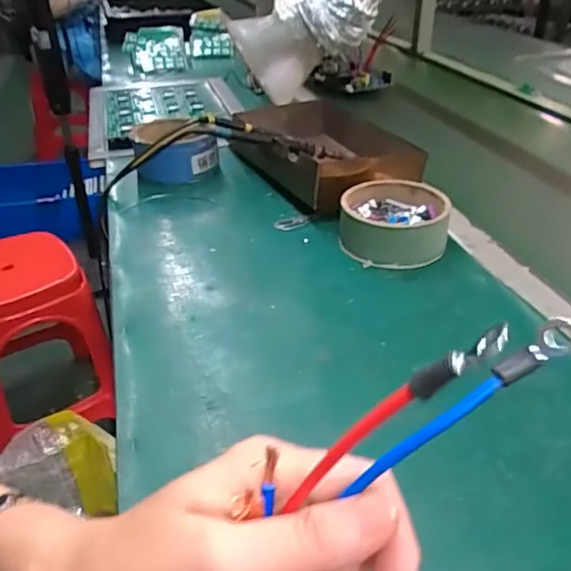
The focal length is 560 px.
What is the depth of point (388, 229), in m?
0.625
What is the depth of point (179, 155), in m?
0.794
